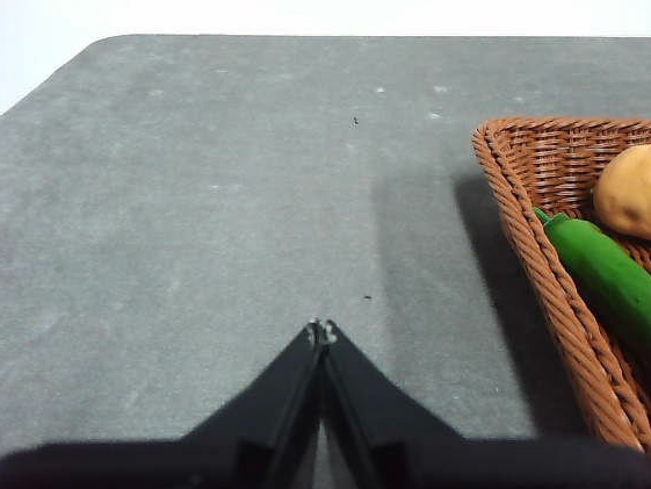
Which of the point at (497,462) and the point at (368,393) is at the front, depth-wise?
the point at (497,462)
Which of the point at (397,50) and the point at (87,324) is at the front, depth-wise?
the point at (87,324)
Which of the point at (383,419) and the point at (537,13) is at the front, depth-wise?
the point at (383,419)
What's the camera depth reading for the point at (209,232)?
35.5 cm
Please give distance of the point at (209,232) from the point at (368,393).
27.7 cm
